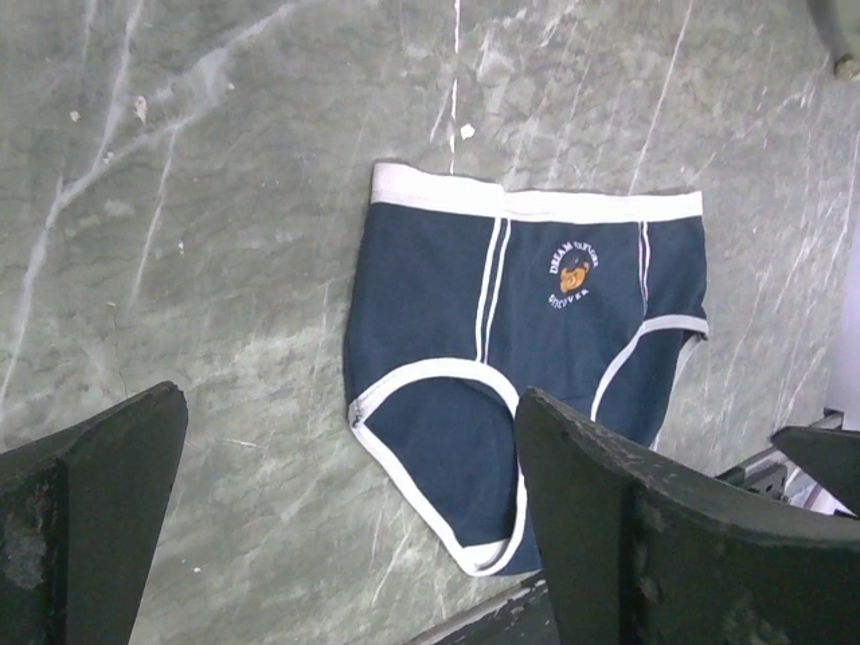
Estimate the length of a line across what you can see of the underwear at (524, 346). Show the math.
True size ≈ 21.0 cm
Endpoints: (502, 574), (540, 190)
Size in pixels = sqrt((540 - 502)^2 + (574 - 190)^2) = 386 px
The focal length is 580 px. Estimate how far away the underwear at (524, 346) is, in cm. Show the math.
Depth = focal length * true size / size in pixels = 580 * 21.0 / 386 = 31.6 cm
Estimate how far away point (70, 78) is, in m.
0.170
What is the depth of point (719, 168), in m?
0.413
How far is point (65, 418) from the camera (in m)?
0.185
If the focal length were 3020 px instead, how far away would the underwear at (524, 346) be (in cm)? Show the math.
Depth = focal length * true size / size in pixels = 3020 * 21.0 / 386 = 164.3 cm
